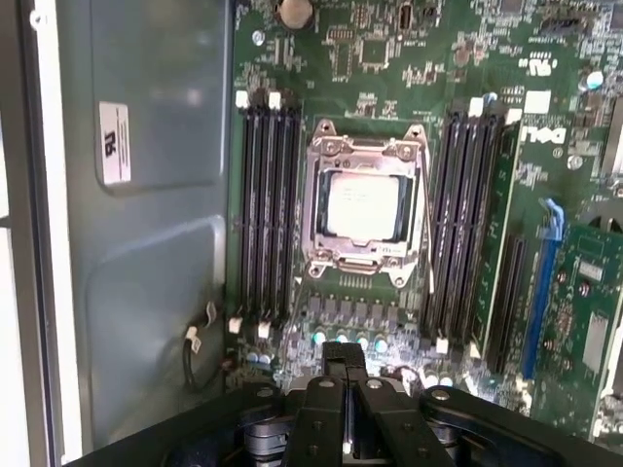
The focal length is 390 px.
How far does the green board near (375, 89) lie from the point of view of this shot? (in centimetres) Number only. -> 23.3
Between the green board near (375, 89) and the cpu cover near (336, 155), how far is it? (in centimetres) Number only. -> 4.6
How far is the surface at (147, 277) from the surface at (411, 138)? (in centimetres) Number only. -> 16.8
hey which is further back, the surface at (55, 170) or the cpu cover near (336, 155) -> cpu cover near (336, 155)
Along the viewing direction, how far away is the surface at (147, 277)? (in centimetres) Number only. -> 18.4
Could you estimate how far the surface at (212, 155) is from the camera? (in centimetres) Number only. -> 23.5
